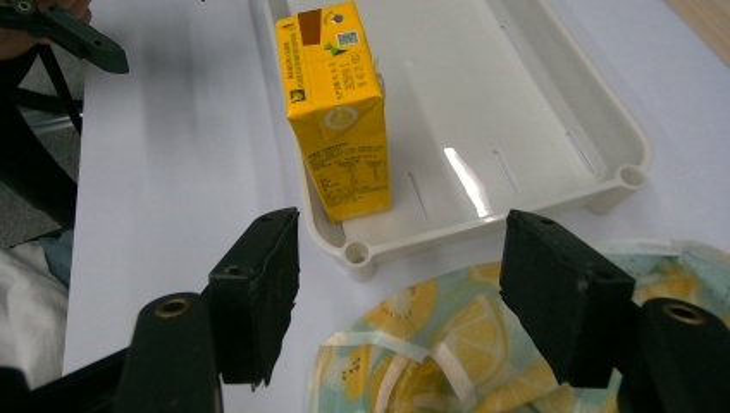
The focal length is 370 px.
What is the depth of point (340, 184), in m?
0.204
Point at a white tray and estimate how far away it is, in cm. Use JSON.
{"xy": [515, 135], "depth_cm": 26.2}
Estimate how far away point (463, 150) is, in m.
0.260
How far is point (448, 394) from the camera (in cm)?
16.1
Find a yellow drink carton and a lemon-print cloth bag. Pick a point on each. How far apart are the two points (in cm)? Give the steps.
Yellow drink carton: at (333, 93), depth ≈ 15.4 cm
Lemon-print cloth bag: at (436, 353), depth ≈ 14.5 cm
Offset in the image plane ≈ 11.2 cm
Depth offset = 15.4 − 14.5 = 0.9 cm
Straight-line distance = √(offset in the image plane² + depth offset²) = √(11.2² + 0.9²) = 11.2 cm
